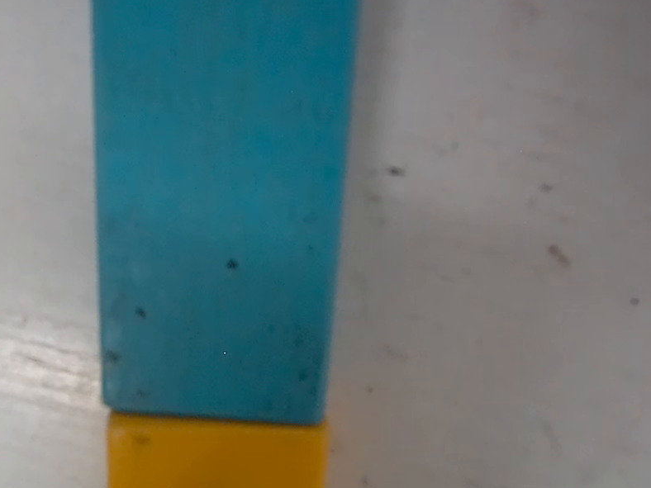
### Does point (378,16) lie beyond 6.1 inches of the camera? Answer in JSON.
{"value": false}

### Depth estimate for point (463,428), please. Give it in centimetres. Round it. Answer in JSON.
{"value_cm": 9}

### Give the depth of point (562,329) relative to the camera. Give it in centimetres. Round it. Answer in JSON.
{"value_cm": 9}

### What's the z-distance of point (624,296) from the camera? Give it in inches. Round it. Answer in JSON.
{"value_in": 3}

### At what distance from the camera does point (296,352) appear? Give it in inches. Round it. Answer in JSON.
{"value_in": 3}

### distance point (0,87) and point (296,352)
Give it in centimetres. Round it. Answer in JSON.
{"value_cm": 5}

